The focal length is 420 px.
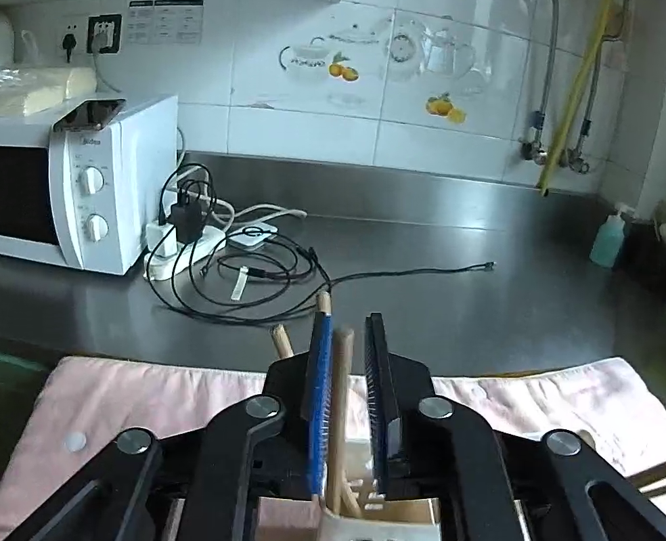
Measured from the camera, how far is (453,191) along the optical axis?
0.95 m

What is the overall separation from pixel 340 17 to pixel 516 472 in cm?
87.7

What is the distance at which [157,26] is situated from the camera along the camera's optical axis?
2.358 ft

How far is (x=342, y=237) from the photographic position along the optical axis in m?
0.86

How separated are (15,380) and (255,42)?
773 millimetres

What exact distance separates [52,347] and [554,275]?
926 millimetres

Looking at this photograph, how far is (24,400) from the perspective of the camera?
463 millimetres

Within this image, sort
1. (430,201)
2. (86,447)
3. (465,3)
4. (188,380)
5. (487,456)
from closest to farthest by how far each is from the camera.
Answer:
1. (487,456)
2. (86,447)
3. (188,380)
4. (465,3)
5. (430,201)

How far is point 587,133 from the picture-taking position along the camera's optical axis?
862 millimetres

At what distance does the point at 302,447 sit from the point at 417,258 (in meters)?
0.76

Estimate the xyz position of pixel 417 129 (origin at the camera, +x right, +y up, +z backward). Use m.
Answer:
(0.190, 0.313, -0.883)

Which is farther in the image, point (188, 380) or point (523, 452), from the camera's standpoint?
point (188, 380)

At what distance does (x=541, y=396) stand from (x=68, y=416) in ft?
1.82

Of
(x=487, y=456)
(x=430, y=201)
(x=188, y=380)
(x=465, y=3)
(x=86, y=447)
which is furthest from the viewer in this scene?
(x=430, y=201)

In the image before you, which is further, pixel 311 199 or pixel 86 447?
pixel 311 199

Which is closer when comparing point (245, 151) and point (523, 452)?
point (523, 452)

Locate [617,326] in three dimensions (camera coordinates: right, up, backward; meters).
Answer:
(0.532, -0.121, -0.651)

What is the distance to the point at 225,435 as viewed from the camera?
72mm

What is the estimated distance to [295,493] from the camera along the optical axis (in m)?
0.07

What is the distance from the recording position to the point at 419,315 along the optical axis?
2.114ft

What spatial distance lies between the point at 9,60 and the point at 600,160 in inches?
58.14

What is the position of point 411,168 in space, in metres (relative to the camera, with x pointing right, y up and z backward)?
(0.180, 0.232, -0.929)

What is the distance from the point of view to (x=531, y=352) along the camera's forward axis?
1.896ft
